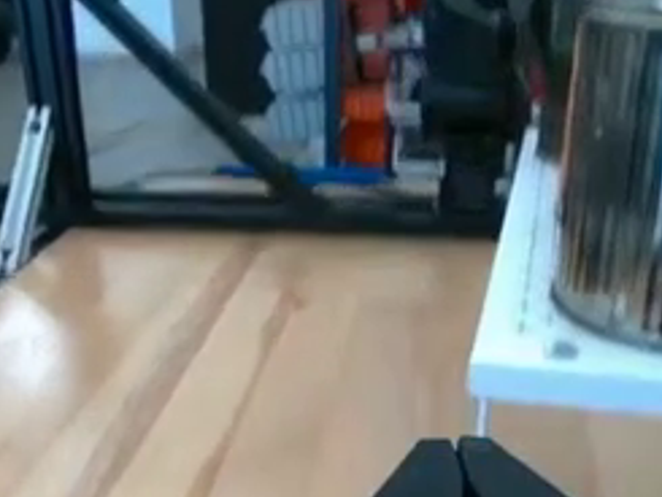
Estimate the true distance between the surface at <336, 39> and the surface at <358, 101>. No need to be exact.
Answer: 21 cm
So how far away from us is the surface at <385, 144> in this picture? No need to be exact.
Answer: The depth is 272 cm.
Depth comparison between the surface at <495, 363> and the surface at <336, 39>: which is farther?
Answer: The surface at <336, 39> is deeper.
Figure out whether the surface at <358, 101> or the surface at <547, 185> is nearer the camera.
Answer: The surface at <547, 185>, by the look of it.
distance camera the surface at <14, 430>
No need to be exact.
Answer: Its depth is about 48 cm.
